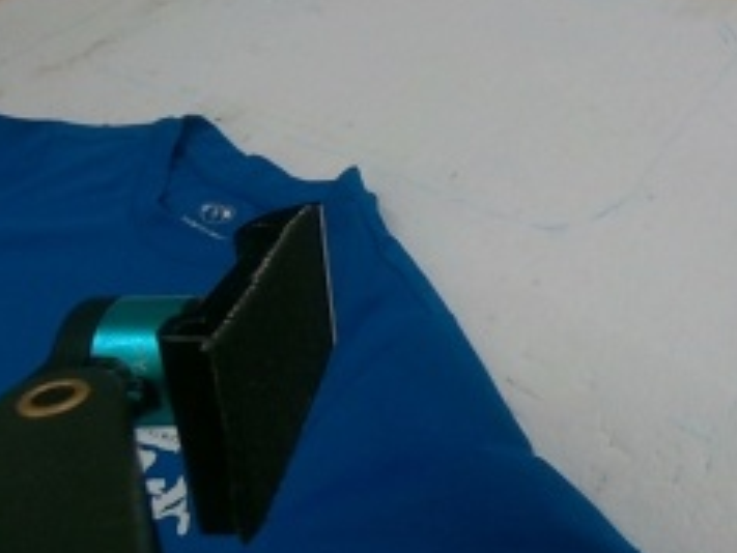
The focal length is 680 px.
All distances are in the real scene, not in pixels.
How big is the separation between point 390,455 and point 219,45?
0.344m

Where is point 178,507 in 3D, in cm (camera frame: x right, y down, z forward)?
(-5.5, 6.9, 21.6)

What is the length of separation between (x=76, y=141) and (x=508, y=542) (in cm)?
33.4

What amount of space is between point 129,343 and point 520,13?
1.183 feet

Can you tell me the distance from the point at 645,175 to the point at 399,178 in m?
0.108

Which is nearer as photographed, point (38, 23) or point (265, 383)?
point (265, 383)

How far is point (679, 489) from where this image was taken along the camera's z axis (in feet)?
0.576

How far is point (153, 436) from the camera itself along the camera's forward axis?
23.7cm

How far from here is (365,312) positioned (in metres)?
0.242

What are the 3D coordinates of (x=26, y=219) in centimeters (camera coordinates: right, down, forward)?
(-16.3, -2.9, 35.8)

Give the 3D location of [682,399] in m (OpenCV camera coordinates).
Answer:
(0.095, 0.037, 0.193)

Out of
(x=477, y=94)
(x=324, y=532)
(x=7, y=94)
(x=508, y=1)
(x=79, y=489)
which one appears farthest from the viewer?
(x=7, y=94)

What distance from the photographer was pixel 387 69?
377 mm

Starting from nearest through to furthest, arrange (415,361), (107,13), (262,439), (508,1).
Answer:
(262,439), (415,361), (508,1), (107,13)

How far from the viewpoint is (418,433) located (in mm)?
202

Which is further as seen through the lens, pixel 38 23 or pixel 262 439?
pixel 38 23

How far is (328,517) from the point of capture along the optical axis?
7.67 inches

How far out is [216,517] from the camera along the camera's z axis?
0.260ft

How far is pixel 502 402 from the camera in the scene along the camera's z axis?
0.206 metres

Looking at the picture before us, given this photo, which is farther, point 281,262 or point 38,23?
point 38,23

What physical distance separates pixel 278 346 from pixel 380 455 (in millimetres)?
121

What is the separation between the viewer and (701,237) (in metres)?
0.231

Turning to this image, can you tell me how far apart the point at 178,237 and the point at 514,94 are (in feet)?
0.559
